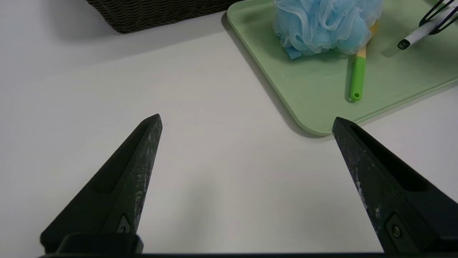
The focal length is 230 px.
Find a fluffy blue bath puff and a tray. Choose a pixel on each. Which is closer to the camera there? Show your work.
Fluffy blue bath puff: at (318, 25), depth ≈ 28.1 cm
Tray: at (408, 72), depth ≈ 32.9 cm
Depths: 28.1 < 32.9
Answer: fluffy blue bath puff
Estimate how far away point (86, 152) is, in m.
0.25
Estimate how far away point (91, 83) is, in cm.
30.0
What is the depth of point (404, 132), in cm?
28.3
